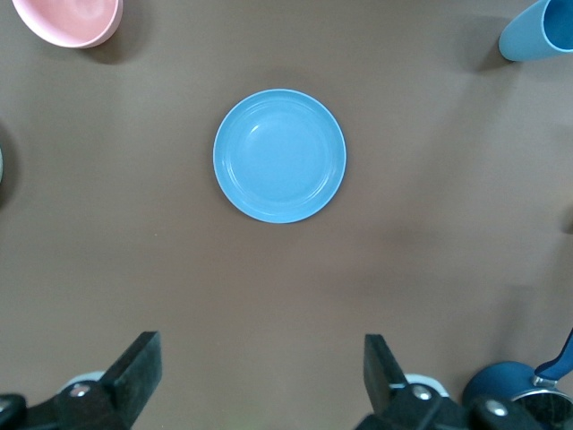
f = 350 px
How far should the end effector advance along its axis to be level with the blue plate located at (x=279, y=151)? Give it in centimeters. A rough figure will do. 39
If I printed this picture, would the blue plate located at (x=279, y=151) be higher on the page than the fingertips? Yes.
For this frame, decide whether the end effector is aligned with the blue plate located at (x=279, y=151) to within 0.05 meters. No.
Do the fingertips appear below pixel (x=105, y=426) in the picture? No.
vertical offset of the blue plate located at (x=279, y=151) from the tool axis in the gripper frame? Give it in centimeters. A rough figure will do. 12 up
